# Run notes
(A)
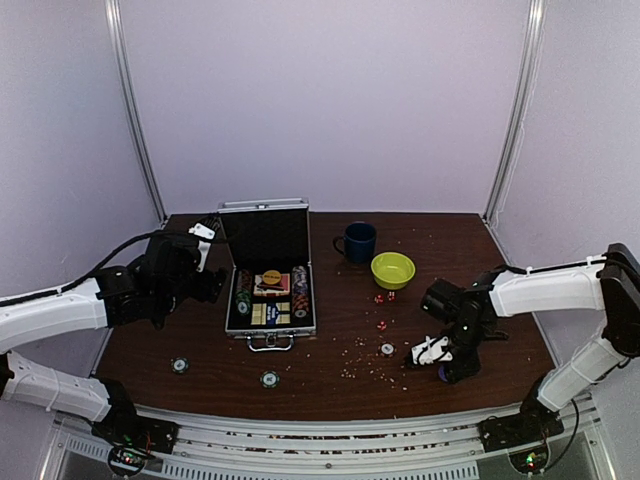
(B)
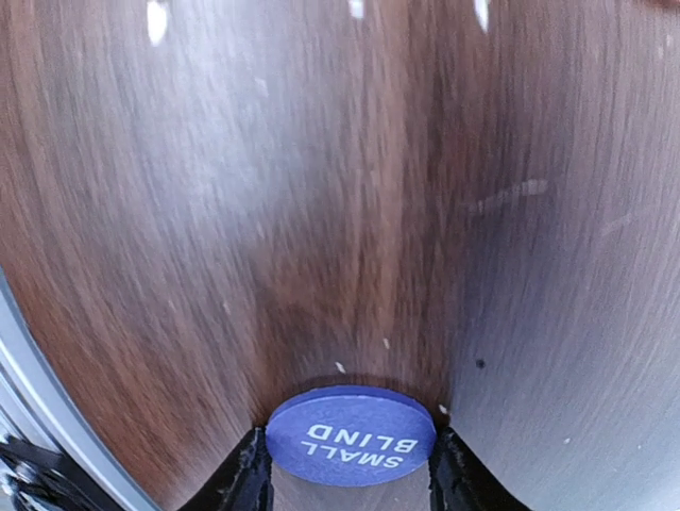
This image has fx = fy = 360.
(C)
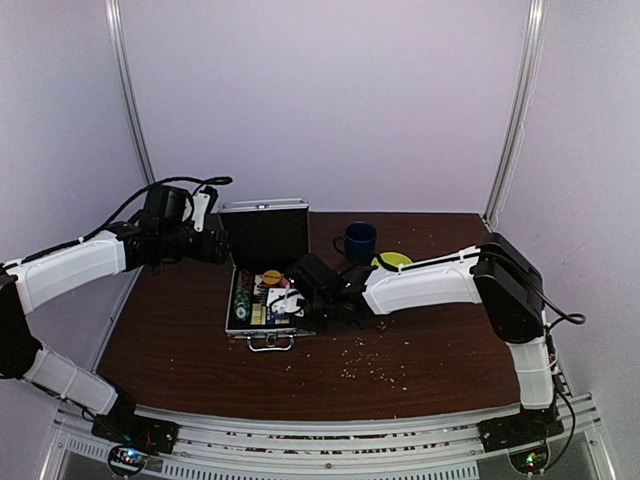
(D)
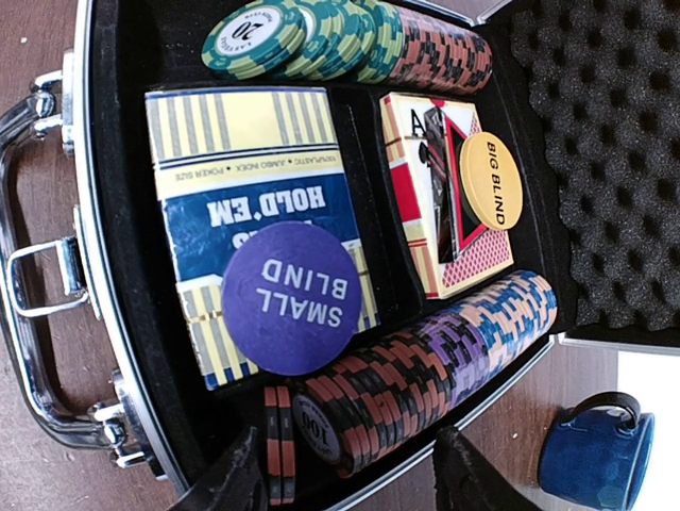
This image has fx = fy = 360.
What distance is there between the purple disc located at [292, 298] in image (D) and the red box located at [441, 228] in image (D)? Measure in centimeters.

7.4 centimetres or so.

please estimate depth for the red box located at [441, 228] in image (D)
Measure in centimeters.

I'd estimate 14.8 centimetres.

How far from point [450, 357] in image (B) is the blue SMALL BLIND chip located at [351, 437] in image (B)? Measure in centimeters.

roughly 3.3 centimetres

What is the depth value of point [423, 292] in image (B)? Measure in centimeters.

I'd say 6.9 centimetres.

